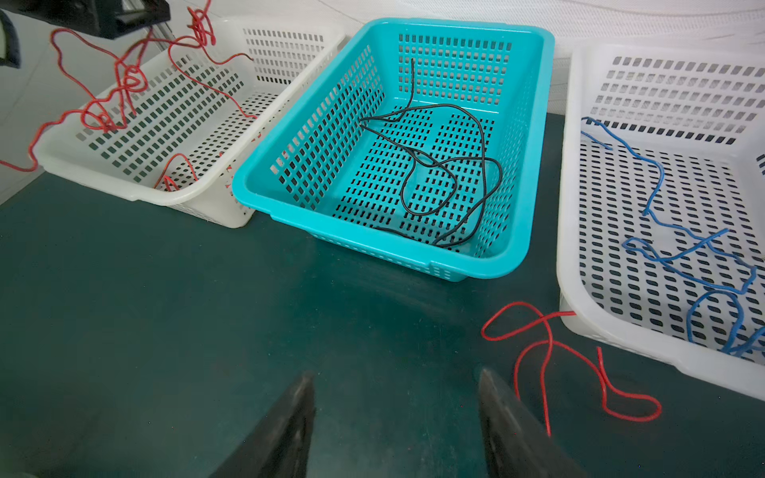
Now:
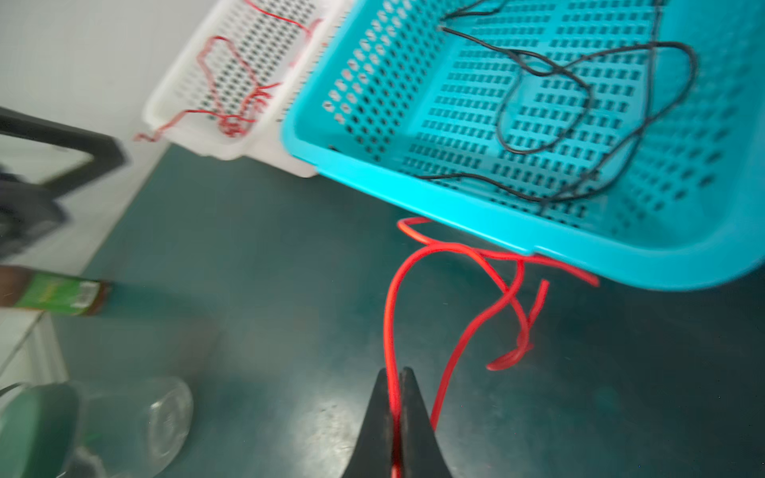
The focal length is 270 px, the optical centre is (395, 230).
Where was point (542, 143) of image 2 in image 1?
[430, 209]
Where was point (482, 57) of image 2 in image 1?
[388, 148]
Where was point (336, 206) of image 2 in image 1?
[266, 253]
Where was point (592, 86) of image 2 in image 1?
[457, 176]
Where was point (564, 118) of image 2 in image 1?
[442, 194]
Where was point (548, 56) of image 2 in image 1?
[430, 155]
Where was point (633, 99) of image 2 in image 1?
[478, 186]
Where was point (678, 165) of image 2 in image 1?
[496, 222]
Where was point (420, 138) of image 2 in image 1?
[344, 200]
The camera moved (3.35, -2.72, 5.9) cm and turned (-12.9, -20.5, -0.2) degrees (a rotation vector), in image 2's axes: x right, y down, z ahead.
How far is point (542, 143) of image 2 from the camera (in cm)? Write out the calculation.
Same point in image 1: (430, 209)
Lens distortion: small
Without the rotation = (430, 209) rotated by (12.9, 20.5, 0.2) degrees = (543, 138)
Disparity in y = 138 − 143 = -5 px, too small to triangulate
Depth ≈ 23.3 cm
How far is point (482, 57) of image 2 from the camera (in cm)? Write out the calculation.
Same point in image 1: (388, 148)
Lens distortion: small, but non-square pixels can throw off triangulation
Depth ≈ 28.9 cm
